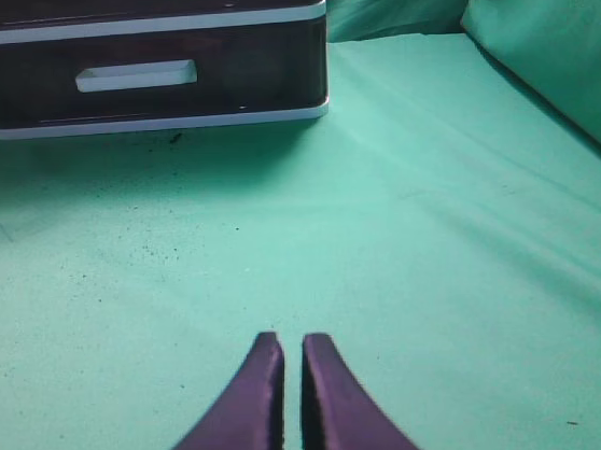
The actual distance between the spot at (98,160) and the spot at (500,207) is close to 332 millimeters.
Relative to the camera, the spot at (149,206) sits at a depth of 402 millimeters.
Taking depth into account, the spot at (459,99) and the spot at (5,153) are 427 millimeters apart.
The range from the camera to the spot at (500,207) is 367 millimeters.
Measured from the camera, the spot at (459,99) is 502 millimeters away.
